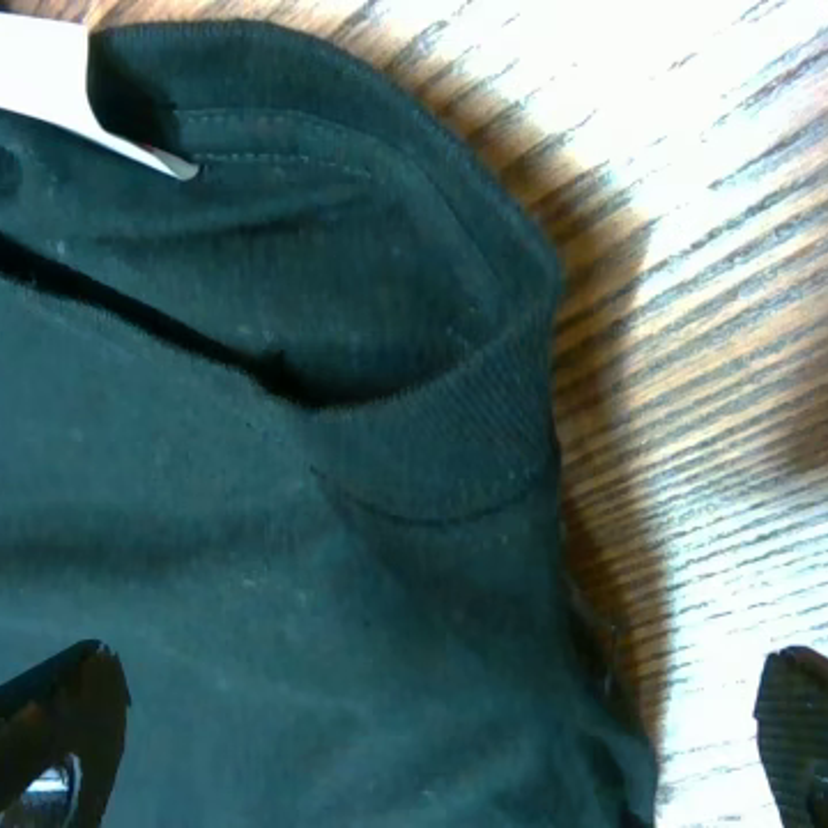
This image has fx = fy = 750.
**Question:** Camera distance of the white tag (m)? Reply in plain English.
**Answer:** Approximately 0.122 m.

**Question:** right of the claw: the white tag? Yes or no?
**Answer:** no

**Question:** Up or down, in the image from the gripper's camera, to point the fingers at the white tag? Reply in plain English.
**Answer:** It has to go up to point at the white tag.

